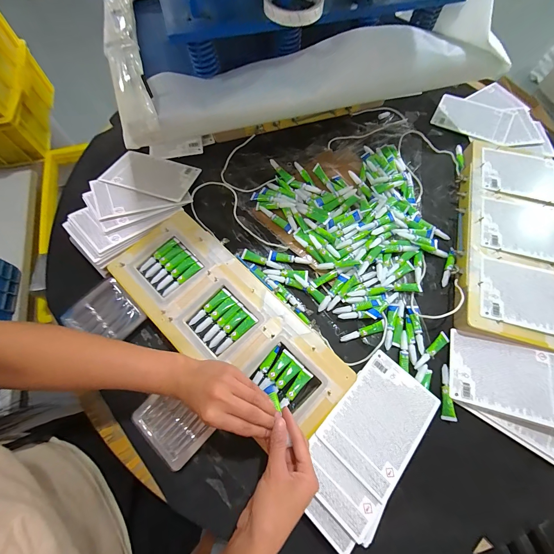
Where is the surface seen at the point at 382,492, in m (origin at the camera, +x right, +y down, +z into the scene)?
(0.137, 0.279, 0.348)

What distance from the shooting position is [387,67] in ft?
1.482

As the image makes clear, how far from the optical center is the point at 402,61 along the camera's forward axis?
1.483ft

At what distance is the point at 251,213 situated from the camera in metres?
0.548

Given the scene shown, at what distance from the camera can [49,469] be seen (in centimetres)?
33.6

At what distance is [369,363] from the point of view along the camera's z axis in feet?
1.419

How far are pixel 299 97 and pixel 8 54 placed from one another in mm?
914

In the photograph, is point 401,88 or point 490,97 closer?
point 401,88

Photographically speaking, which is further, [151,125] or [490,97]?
[490,97]

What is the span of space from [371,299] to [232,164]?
16.28 inches

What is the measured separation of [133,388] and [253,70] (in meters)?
0.516

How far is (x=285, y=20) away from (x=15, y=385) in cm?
58.5

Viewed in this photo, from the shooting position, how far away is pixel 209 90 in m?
0.441

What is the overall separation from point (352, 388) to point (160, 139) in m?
0.512

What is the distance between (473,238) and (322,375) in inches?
14.85

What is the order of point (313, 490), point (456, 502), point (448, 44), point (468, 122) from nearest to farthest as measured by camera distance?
point (313, 490)
point (456, 502)
point (448, 44)
point (468, 122)

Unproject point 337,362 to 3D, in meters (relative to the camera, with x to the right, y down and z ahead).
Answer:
(0.093, 0.131, 0.412)

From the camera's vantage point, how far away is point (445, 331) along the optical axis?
463 mm

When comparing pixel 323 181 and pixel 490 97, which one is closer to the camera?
pixel 323 181

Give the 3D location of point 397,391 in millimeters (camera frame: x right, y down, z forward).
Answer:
(185, 176, 412)

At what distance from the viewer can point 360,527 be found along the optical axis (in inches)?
13.07

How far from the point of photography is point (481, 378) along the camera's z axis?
423 mm

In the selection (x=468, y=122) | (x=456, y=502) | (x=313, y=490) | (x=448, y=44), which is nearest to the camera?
(x=313, y=490)
